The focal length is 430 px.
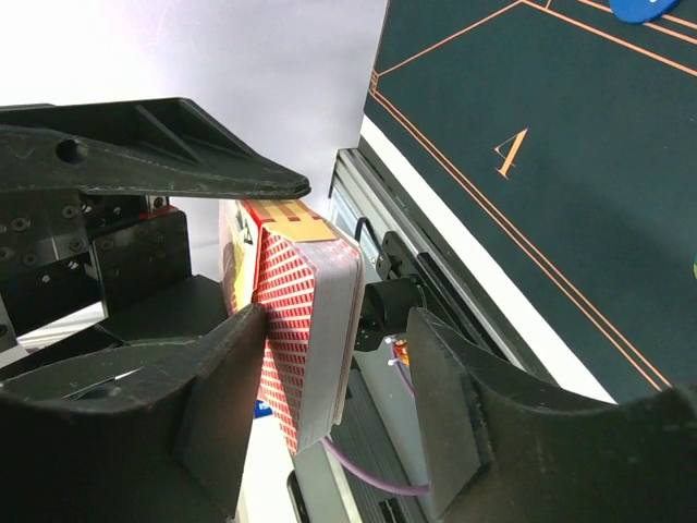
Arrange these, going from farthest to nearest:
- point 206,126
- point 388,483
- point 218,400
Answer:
point 388,483 > point 206,126 > point 218,400

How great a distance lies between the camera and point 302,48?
547mm

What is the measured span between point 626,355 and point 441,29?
13.33 inches

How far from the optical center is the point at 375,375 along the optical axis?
0.646 meters

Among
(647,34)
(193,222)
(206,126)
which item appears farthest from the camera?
(193,222)

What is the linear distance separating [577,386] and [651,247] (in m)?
0.121

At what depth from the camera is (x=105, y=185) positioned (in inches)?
5.90

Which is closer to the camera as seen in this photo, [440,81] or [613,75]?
[613,75]

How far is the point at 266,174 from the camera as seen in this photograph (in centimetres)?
16.5

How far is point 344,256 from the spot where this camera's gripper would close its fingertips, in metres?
0.034

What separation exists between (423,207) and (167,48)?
0.351 metres

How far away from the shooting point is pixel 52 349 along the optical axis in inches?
6.93

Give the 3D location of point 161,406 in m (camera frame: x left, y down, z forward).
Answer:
(0.028, 0.023, 0.065)

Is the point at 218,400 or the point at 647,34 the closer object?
the point at 218,400

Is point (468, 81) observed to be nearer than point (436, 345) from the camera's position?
No

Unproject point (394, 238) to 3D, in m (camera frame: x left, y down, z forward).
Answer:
(-0.062, -0.028, 0.544)

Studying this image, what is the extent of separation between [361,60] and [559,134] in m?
0.345

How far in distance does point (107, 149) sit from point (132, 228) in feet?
0.172

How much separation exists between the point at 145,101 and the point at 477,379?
17.3 cm

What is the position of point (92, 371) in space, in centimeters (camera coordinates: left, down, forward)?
(10.9, 4.8, 18.3)

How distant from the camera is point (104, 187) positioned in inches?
5.91

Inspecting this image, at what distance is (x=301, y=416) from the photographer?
13.3cm

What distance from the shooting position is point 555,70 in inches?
12.32

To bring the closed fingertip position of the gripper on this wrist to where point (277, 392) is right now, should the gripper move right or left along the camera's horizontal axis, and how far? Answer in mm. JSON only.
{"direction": "left", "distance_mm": 20}

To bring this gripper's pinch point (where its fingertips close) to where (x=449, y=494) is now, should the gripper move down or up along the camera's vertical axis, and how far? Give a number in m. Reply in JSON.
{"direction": "down", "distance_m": 0.034}

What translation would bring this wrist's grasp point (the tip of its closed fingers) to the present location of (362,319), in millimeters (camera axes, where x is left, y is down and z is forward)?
(-19, 41, 282)

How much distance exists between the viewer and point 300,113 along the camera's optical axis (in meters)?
0.608
